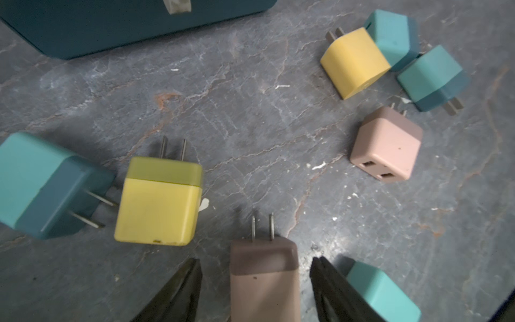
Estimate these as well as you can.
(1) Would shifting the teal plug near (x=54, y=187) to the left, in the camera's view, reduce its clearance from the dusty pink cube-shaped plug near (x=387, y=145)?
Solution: No.
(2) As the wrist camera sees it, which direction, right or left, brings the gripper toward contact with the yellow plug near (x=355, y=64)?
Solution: Right.
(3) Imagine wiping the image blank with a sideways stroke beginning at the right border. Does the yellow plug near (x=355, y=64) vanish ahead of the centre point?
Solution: Yes.
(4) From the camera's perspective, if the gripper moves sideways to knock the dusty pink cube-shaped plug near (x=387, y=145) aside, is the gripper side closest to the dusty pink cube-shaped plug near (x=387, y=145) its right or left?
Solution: Right.
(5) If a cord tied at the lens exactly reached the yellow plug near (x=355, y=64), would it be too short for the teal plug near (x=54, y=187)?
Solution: No.
